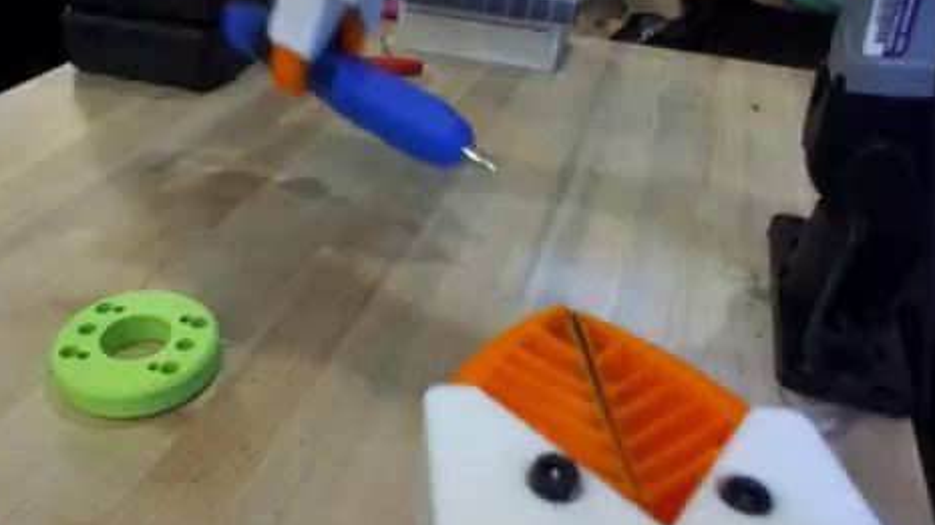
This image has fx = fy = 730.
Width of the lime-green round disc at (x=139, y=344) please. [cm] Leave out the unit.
8.4
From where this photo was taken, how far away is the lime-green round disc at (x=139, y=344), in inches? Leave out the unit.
16.6
